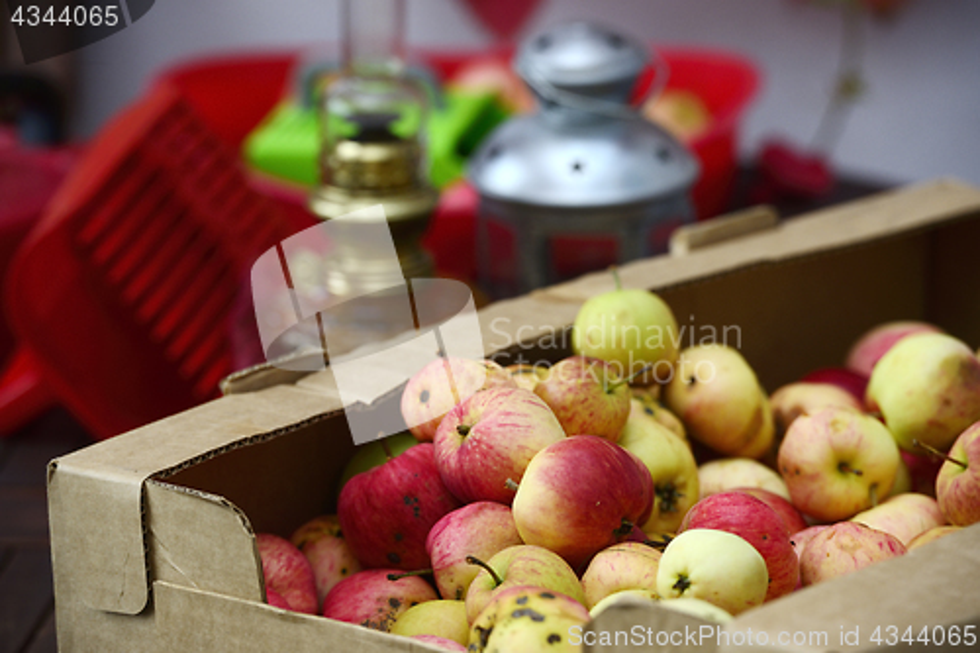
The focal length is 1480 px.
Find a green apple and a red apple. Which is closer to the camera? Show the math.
Green apple: pixel (663, 471), depth ≈ 68.6 cm
Red apple: pixel (583, 497), depth ≈ 61.6 cm
Compare the depths: 61.6 < 68.6
Answer: red apple
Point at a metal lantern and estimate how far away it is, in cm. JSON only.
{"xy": [579, 157], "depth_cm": 89.7}
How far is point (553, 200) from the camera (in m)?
0.886
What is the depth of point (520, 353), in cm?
71.4
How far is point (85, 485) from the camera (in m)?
0.584
